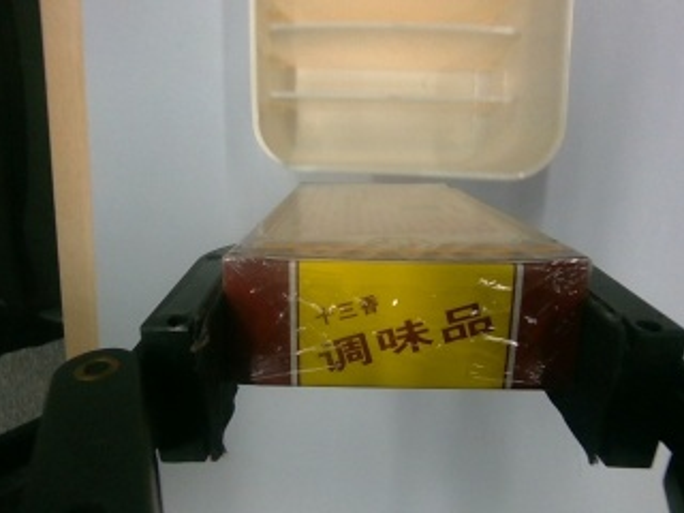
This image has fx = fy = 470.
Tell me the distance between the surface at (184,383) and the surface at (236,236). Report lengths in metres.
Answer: About 0.237 meters
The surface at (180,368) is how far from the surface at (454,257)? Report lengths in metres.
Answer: About 0.048 meters
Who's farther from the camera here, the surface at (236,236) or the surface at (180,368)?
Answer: The surface at (236,236)
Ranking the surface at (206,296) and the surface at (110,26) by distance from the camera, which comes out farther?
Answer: The surface at (110,26)
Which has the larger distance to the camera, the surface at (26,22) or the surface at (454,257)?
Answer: The surface at (26,22)
